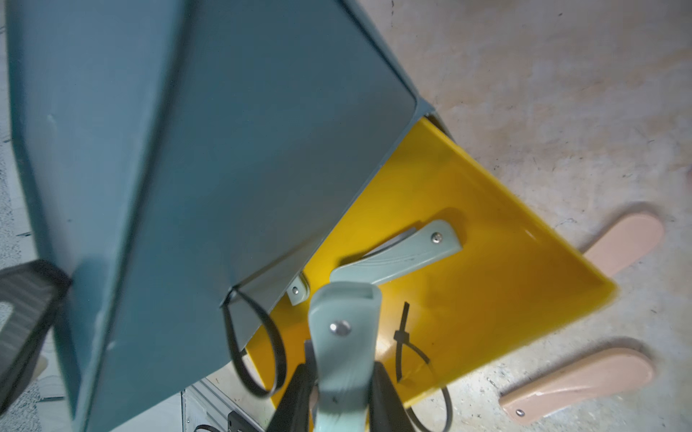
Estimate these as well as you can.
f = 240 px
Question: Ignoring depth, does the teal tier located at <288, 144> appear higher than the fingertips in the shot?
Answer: yes

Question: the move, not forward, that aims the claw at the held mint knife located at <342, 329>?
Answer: left 0.0 cm; up 2.6 cm

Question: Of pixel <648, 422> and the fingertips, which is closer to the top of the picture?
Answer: the fingertips

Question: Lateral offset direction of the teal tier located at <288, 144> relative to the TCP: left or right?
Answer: left

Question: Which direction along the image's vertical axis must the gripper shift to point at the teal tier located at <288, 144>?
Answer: up

